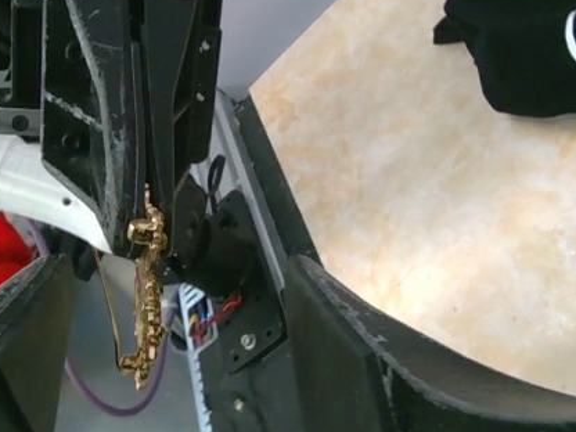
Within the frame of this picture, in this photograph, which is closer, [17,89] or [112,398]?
[17,89]

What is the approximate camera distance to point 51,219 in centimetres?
46.8

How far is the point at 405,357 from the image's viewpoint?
88mm

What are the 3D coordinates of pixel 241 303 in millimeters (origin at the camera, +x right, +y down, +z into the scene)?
(-45, 81, 562)

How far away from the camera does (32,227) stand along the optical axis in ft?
2.42

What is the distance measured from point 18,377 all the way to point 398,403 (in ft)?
0.20

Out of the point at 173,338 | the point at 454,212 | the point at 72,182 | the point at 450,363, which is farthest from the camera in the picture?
the point at 173,338

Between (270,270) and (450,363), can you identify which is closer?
(450,363)

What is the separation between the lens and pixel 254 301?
0.55 metres

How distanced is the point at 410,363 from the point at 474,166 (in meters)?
0.41

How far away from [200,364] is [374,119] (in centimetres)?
28.2

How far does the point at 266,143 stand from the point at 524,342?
0.37 meters

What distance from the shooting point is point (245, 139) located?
720 millimetres

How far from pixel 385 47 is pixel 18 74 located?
0.46 metres

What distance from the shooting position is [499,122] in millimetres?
477

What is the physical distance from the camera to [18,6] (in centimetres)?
17.9

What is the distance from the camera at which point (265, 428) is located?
19.12 inches

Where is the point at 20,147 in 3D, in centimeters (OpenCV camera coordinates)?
(-21.7, -5.5, 45.8)

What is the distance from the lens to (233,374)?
534mm

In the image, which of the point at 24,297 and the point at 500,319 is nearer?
the point at 24,297

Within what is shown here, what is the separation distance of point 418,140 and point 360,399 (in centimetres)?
45.5

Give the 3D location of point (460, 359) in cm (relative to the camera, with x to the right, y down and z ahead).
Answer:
(2.4, 2.1, 9.2)

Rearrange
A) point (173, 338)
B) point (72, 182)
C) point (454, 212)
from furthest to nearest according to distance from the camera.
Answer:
1. point (173, 338)
2. point (454, 212)
3. point (72, 182)
